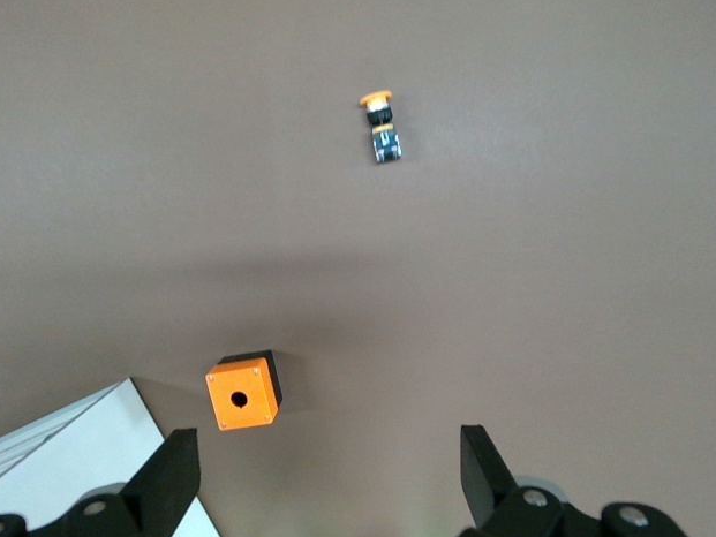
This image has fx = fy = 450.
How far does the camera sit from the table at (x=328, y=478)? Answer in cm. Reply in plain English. About 63.8 centimetres.
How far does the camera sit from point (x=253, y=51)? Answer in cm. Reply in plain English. About 54.0 centimetres.
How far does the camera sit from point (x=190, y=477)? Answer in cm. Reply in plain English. About 14.3 centimetres.
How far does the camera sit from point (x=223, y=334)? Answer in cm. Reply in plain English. About 60.7 centimetres.
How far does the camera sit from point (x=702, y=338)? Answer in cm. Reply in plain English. About 56.8 centimetres.
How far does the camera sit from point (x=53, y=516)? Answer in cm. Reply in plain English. About 43.2 centimetres.
